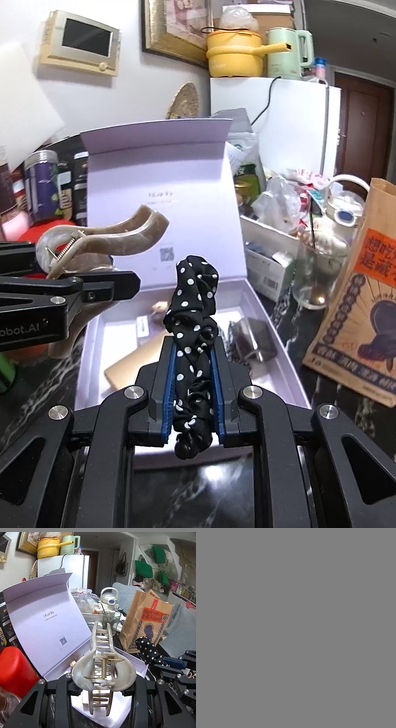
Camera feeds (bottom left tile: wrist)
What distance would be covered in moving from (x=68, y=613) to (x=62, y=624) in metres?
0.044

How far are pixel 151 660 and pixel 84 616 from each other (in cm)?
31.3

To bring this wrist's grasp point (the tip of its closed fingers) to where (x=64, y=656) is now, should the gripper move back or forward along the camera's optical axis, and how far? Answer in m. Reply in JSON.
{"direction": "forward", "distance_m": 0.117}

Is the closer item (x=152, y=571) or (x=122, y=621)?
(x=122, y=621)

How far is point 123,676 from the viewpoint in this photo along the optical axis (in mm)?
68

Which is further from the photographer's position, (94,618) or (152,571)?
(152,571)

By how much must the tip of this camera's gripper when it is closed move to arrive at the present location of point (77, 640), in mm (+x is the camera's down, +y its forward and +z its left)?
(-8, 159, 68)

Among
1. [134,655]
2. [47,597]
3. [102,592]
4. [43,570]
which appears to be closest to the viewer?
[47,597]

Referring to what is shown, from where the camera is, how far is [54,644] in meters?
0.233

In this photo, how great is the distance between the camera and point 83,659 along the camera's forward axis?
72 mm

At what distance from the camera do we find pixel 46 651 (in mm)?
212

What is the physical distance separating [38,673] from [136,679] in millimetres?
247

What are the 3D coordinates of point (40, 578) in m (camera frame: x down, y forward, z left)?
(-0.139, 0.185, 0.154)

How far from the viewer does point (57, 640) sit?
24.1 cm

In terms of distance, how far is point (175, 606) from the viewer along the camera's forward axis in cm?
112.4

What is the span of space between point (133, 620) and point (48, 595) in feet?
0.935

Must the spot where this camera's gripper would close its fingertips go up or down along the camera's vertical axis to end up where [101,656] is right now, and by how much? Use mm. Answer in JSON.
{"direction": "up", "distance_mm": 17}

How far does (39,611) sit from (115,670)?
0.244 m

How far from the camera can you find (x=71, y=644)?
0.892ft

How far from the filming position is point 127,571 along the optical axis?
5.562 feet

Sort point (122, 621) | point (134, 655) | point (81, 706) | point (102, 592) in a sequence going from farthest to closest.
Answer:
1. point (122, 621)
2. point (102, 592)
3. point (134, 655)
4. point (81, 706)

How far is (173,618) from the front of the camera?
120.1cm

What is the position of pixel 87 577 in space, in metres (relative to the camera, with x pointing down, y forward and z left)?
(-0.540, 0.843, 0.112)

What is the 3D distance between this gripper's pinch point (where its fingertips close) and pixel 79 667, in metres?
0.066

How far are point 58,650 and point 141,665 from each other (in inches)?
10.33

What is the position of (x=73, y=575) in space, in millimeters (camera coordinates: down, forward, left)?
(-535, 769, 238)

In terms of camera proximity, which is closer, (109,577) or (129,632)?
(129,632)
